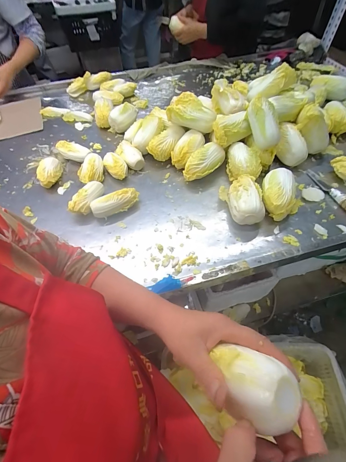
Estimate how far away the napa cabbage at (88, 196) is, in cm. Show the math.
Edges: (98, 181), (74, 212)
Physical size ~ 10.3 cm
Apparent size = sqrt((98 - 74)**2 + (212 - 181)**2) = 39 px
Focal length ~ 240 px
Depth = focal length * physical size / apparent size = 240 * 10.3 / 39 = 63.4 cm
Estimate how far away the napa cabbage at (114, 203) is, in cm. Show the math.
Edges: (91, 211), (138, 194)
Physical size ~ 13.0 cm
Apparent size = sqrt((138 - 91)**2 + (211 - 194)**2) = 50 px
Depth = focal length * physical size / apparent size = 240 * 13.0 / 50 = 62.4 cm
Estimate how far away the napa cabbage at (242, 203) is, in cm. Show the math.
Edges: (233, 181), (256, 223)
Physical size ~ 12.1 cm
Apparent size = sqrt((256 - 233)**2 + (223 - 181)**2) = 48 px
Depth = focal length * physical size / apparent size = 240 * 12.1 / 48 = 60.5 cm
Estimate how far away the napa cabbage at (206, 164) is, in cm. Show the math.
Edges: (184, 177), (224, 149)
Physical size ~ 14.0 cm
Apparent size = sqrt((224 - 184)**2 + (177 - 149)**2) = 49 px
Depth = focal length * physical size / apparent size = 240 * 14.0 / 49 = 68.6 cm
